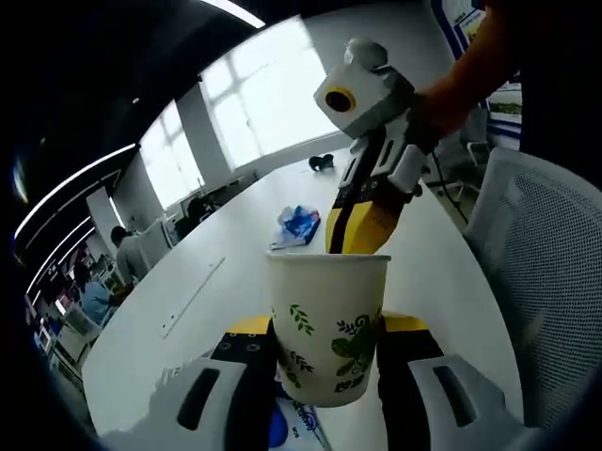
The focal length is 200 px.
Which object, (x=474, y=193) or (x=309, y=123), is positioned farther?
(x=309, y=123)

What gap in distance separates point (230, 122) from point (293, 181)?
2.113 meters

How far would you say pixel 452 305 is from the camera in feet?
0.624

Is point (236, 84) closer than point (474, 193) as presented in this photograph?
No

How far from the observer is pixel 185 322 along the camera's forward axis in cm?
31.4

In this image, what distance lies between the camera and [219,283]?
0.409 meters

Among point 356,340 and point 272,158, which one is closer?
point 356,340

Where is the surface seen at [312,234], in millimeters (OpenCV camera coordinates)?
(-18, 6, 458)

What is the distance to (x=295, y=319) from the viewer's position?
0.249 feet

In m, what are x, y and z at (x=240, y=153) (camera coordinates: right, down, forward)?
(-1.164, -1.131, 2.558)

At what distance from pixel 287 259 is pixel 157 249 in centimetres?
194.9

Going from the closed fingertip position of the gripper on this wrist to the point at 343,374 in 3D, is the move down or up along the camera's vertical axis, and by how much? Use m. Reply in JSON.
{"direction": "down", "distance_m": 0.018}

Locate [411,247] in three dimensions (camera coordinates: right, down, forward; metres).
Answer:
(0.152, 0.026, 0.310)

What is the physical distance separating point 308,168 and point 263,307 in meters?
1.148

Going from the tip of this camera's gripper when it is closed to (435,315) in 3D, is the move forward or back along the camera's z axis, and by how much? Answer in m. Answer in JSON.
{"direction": "forward", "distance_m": 0.067}

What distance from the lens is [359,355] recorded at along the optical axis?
8.0 cm

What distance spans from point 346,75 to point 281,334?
0.592 feet

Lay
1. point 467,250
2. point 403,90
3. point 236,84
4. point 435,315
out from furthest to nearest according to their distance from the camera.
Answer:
point 236,84 > point 467,250 > point 435,315 > point 403,90

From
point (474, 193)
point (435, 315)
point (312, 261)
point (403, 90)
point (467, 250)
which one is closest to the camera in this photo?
point (312, 261)

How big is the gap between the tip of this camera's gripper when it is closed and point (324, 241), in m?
0.303

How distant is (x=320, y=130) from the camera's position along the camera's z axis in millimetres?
2203

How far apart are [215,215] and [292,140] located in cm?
166.6

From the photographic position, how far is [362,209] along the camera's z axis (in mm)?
123

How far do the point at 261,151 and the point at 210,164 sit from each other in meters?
0.947

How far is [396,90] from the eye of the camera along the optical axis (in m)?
0.118

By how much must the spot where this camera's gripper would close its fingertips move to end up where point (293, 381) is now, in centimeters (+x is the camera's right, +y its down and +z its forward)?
(-1.2, 2.7, -4.3)

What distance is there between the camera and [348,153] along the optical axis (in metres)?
1.351
